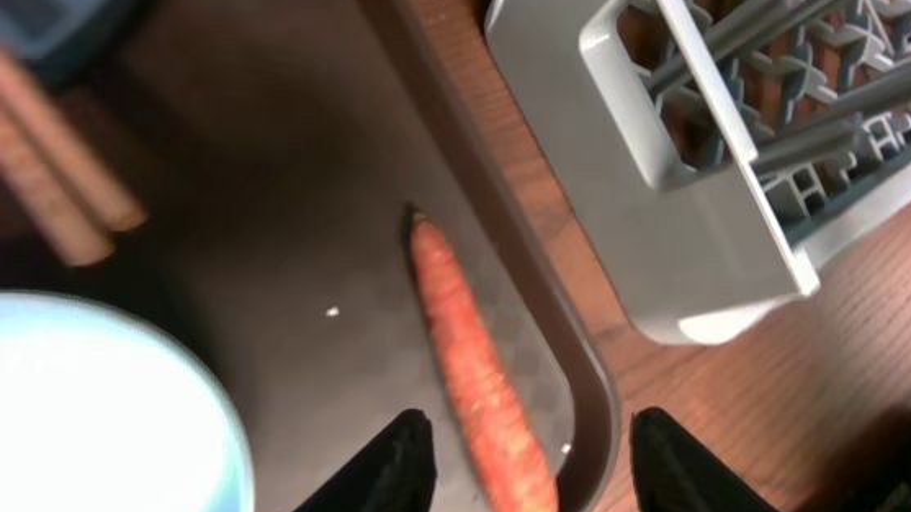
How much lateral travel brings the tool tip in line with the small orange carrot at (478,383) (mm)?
Left by 17 millimeters
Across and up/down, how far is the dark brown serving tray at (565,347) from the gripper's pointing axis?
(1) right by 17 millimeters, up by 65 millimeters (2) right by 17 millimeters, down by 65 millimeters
(2)
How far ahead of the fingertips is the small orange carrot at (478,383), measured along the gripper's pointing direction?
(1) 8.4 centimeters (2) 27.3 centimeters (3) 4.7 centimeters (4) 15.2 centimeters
(1)
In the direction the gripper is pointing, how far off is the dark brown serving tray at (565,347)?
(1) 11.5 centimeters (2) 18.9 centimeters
(1)
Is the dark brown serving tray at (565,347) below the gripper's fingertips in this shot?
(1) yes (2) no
(2)
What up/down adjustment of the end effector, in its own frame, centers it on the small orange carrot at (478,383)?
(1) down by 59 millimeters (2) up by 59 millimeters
(1)
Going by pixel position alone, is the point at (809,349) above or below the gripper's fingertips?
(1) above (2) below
(1)
